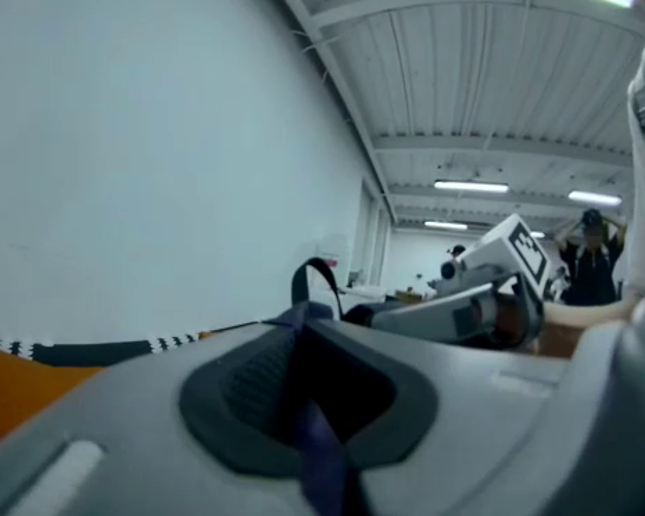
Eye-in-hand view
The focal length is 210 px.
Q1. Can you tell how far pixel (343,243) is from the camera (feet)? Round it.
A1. 6 feet.

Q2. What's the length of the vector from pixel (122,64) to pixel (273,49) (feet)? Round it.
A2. 4 feet.

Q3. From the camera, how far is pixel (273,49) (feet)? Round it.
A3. 3 feet.

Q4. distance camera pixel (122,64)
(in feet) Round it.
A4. 1 foot.

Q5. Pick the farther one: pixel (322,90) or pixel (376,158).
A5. Pixel (376,158).

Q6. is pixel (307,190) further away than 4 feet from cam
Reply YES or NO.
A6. YES.

